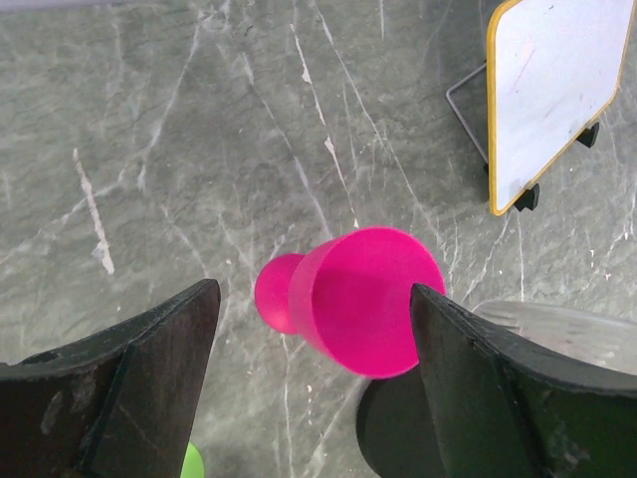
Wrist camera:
Distance between end-effector fingertips and the white board at (555, 52)?
38.4 cm

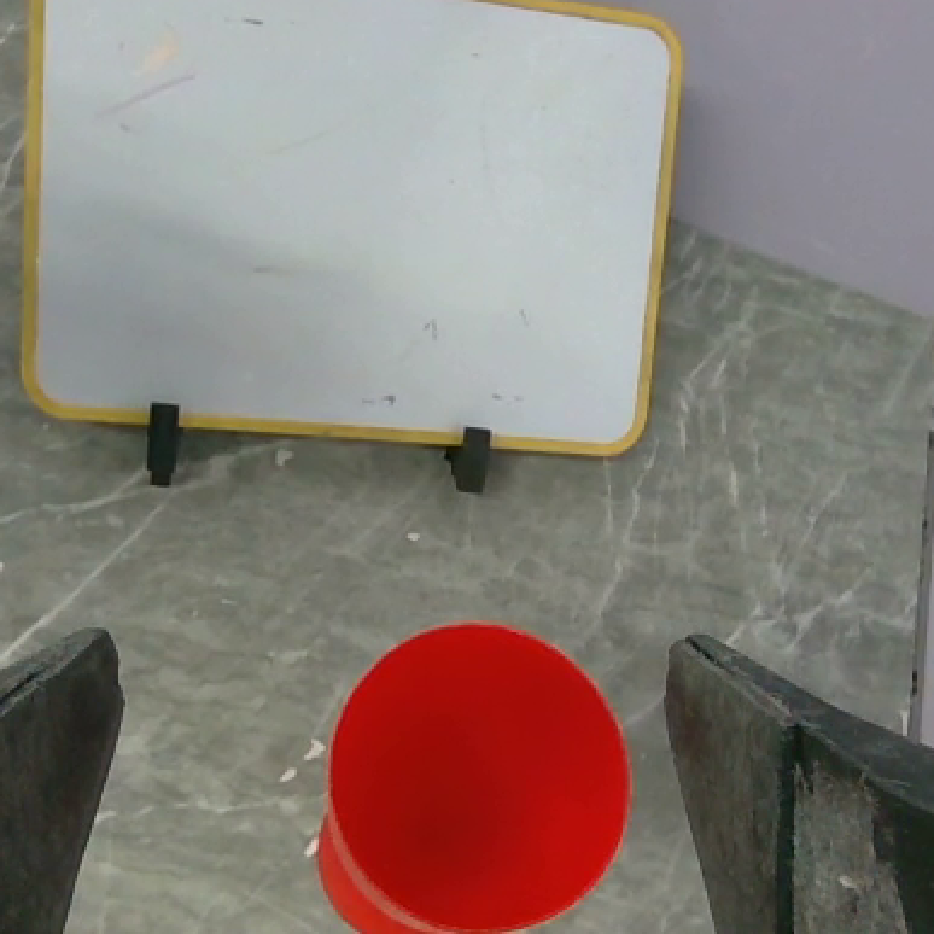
Distance between end-effector fingertips and the white board at (343, 203)?
34.0 cm

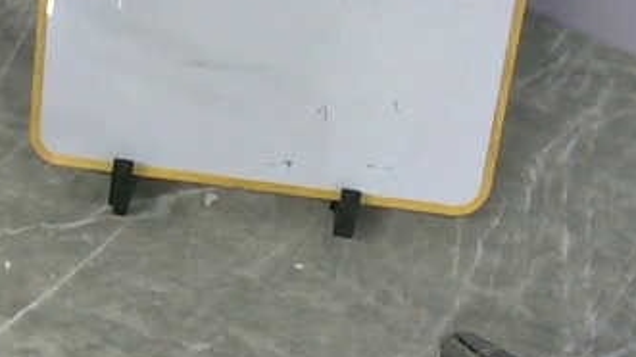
Distance between end-effector fingertips and the white board at (277, 14)?
36.0 cm

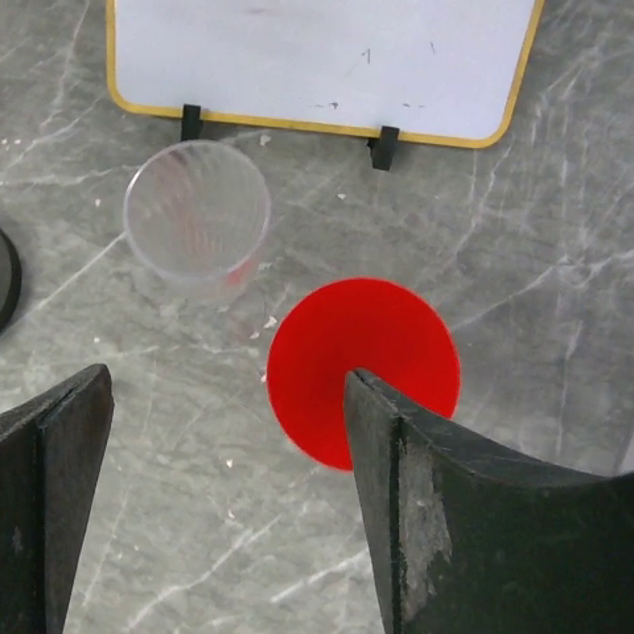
Distance between end-effector fingertips and the white board at (429, 69)?
32.1 cm

